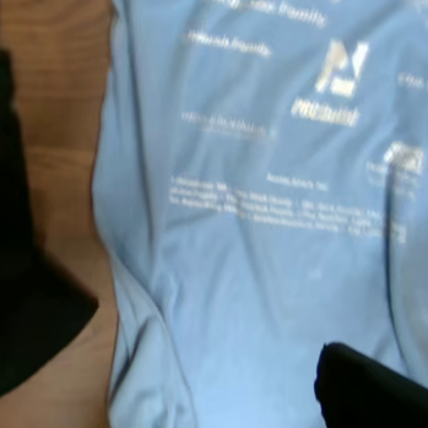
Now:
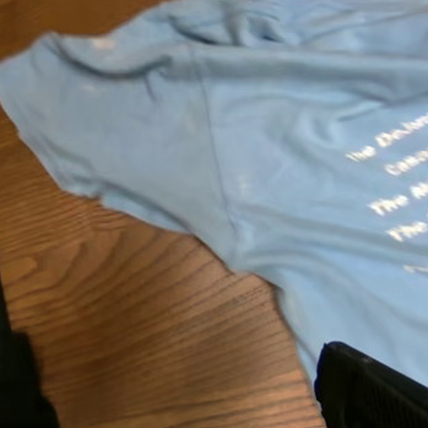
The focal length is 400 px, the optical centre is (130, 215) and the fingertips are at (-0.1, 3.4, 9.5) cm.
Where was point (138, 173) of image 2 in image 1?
out of view
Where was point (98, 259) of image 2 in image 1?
[95, 12]
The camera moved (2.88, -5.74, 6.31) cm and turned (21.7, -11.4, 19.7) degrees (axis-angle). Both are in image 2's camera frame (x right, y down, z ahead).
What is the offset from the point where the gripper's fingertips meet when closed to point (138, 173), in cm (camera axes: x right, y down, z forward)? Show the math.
Match in image 1: out of view, so can't triangulate
Depth by eye ≈ 28.6 cm
Right of the camera = (x - centre x) * depth / focal length = (138 - 130) * 28.6 / 400 = 0.6 cm
Down from the camera = (y - centre y) * depth / focal length = (173 - 215) * 28.6 / 400 = -3.0 cm
Offset = (right, down, depth) - fingertips = (0.6, -3.0, 28.6) - (-0.1, 3.4, 9.5) = (0.7, -6.4, 19.1) cm
Would closing now pinch that exact spot? no
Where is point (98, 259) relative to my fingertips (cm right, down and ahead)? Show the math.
Match in image 1: (95, 12)
Lens distortion: small
Without the rotation = (95, 12) rotated by (-21.7, 11.4, -19.7) degrees = (139, 185)
Shift in y = 185 - 259 = -74 px
Pixels from centre = 185 - 215 = -30 px
Depth = (focal length * move down - pixels from centre * move ahead) / shift = (400 * (-5.74) - (-30) * 6.31) / (-74) = (-2296 - (-189.3)) / (-74) = -2106.7 / (-74) = 28.5 cm
Right of the camera = (x - centre x) * depth / focal length = (98 - 130) * 28.5 / 400 = -2.3 cm
Down from the camera = (y - centre y) * depth / focal length = (259 - 215) * 28.5 / 400 = 3.1 cm
Offset = (right, down, depth) - fingertips = (-2.3, 3.1, 28.5) - (-0.1, 3.4, 9.5) = (-2.2, -0.3, 19.0) cm
Would closing now pinch that exact spot? no
